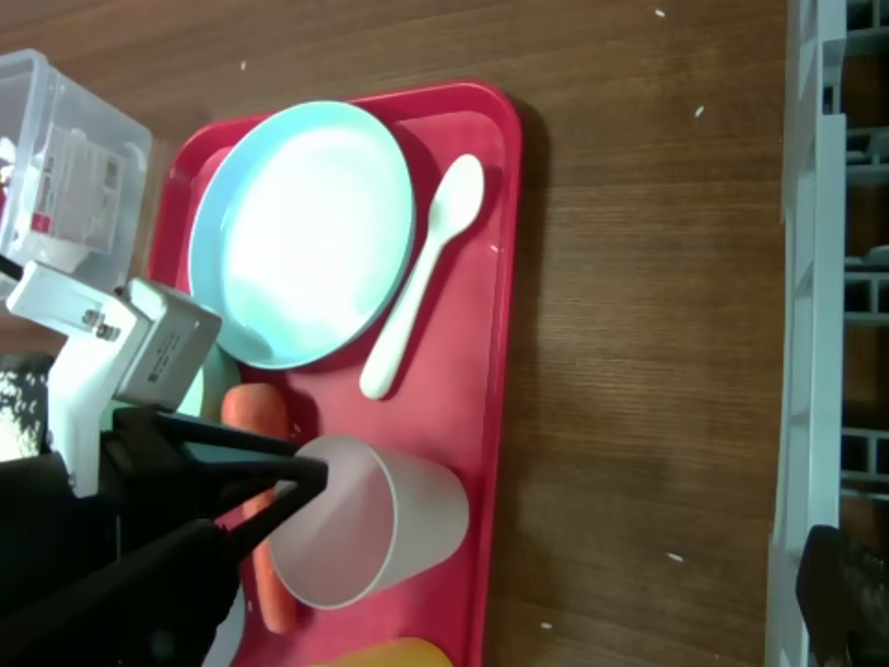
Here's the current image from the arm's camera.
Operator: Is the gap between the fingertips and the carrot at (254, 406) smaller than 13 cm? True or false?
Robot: False
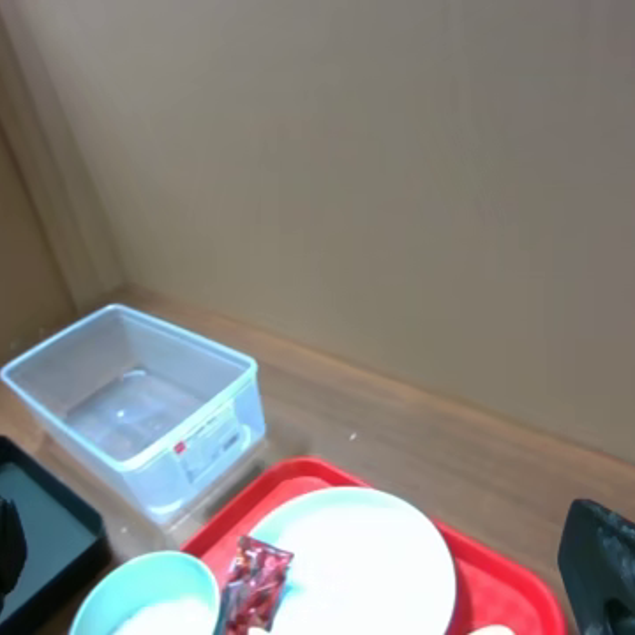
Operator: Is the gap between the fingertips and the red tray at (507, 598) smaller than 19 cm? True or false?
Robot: False
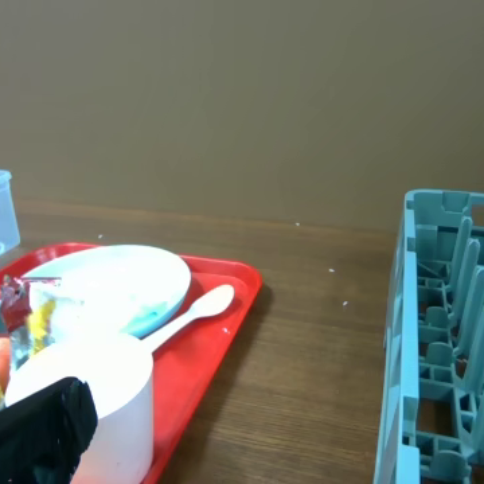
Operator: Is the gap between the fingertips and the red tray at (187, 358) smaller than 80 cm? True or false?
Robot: True
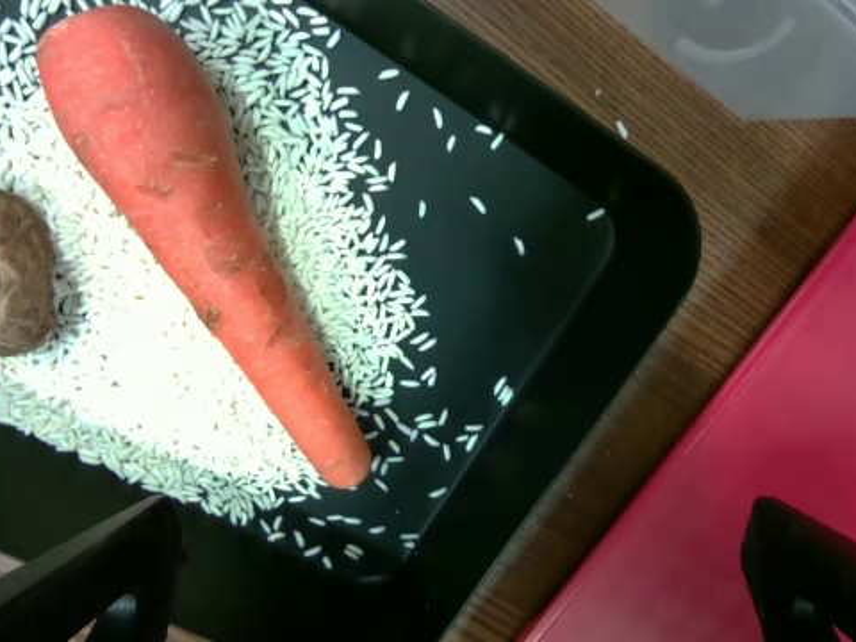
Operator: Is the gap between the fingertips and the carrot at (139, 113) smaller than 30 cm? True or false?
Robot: True
